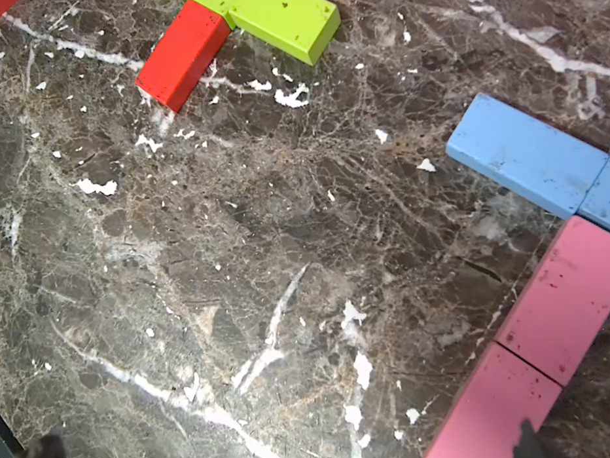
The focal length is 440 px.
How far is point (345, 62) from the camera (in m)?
0.251
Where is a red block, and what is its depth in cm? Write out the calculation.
Position in the image: (194, 39)
Opposite edges: (154, 98), (211, 10)
Apparent span = √((211 - 154)² + (98 - 10)²) = 105 px
Physical span ≈ 6.1 cm
Depth = focal length × physical span / apparent span = 440 × 6.1 / 105 = 25.6 cm
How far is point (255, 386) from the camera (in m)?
0.227
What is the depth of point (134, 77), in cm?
29.5
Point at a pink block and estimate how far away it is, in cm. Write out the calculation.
Position in the image: (551, 326)
Opposite edges: (529, 363), (608, 232)
Apparent span = √((608 - 529)² + (363 - 232)²) = 153 px
Physical span ≈ 6.0 cm
Depth = focal length × physical span / apparent span = 440 × 6.0 / 153 = 17.3 cm
